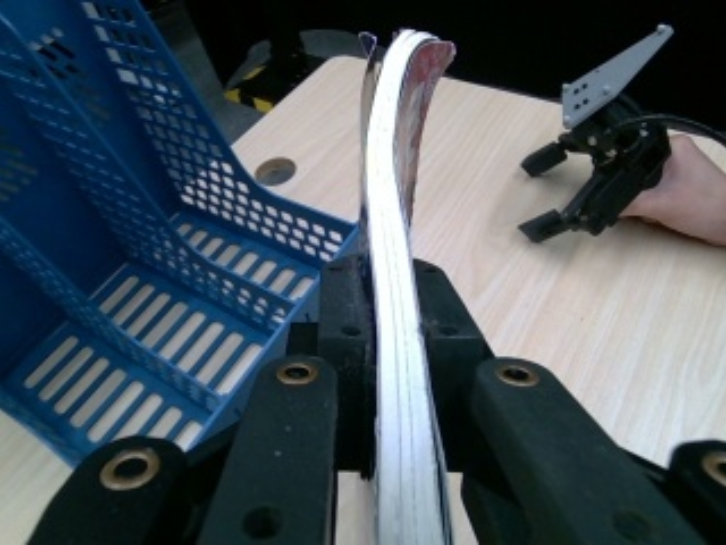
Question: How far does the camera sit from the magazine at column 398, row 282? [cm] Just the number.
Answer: 8.6

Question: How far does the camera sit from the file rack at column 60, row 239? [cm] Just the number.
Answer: 43.7

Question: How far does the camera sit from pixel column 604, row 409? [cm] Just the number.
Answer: 37.6

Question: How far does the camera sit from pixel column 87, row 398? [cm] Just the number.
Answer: 41.7

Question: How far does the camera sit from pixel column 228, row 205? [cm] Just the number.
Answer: 48.4

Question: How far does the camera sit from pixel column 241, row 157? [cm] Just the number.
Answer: 60.1

